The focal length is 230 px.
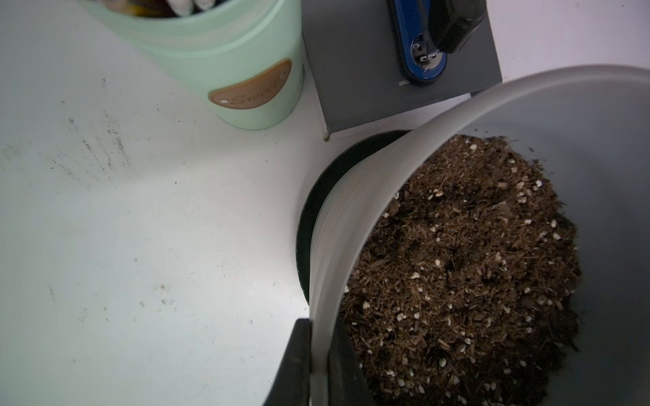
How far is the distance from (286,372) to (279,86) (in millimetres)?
157

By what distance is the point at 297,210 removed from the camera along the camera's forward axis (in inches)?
9.49

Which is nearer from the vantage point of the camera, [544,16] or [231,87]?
[231,87]

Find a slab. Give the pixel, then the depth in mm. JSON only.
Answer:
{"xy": [355, 70], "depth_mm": 199}

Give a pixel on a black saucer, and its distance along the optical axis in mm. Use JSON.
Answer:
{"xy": [309, 217], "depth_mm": 240}

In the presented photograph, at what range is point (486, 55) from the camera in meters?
0.208

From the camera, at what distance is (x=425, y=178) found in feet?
0.490

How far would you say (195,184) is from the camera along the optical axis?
0.234m

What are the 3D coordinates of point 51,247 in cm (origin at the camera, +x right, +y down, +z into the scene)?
(-27.1, 4.3, 22.8)

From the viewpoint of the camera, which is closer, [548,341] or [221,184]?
[548,341]

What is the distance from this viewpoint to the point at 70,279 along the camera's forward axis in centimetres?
23.1

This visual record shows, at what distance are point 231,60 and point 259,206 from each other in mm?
146

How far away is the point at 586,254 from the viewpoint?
15.6 cm

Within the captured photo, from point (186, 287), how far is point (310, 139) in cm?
19.4

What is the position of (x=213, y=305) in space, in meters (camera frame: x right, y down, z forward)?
(-0.114, 0.104, 0.241)

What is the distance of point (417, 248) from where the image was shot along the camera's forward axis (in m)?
0.150

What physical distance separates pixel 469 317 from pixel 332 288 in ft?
0.446

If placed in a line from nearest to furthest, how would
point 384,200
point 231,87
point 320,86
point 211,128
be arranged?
point 384,200 → point 231,87 → point 320,86 → point 211,128

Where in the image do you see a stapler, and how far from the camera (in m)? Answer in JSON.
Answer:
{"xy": [422, 53], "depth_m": 0.192}

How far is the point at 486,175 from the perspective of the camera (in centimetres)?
15.1
